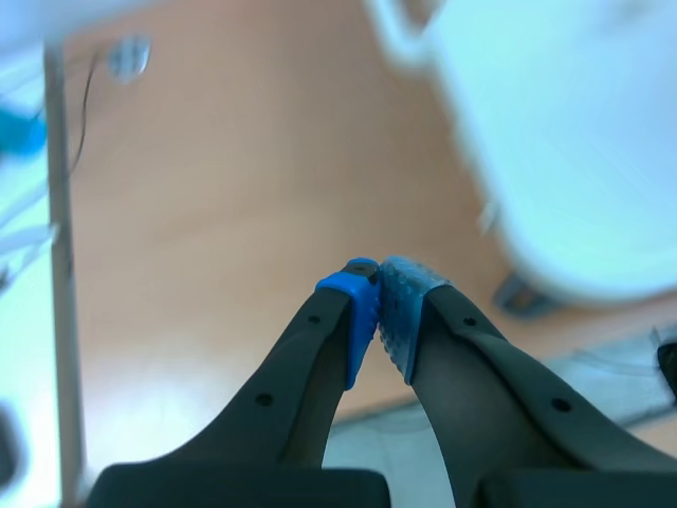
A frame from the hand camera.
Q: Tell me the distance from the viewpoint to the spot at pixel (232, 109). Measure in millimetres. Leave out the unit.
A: 582
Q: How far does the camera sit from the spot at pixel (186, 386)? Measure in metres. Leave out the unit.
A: 0.489
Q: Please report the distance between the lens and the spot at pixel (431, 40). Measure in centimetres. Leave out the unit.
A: 29.0
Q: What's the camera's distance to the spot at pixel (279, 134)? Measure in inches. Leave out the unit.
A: 21.8
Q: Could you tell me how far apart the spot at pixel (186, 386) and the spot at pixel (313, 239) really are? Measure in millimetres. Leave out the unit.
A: 230
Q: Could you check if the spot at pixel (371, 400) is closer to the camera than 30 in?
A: yes
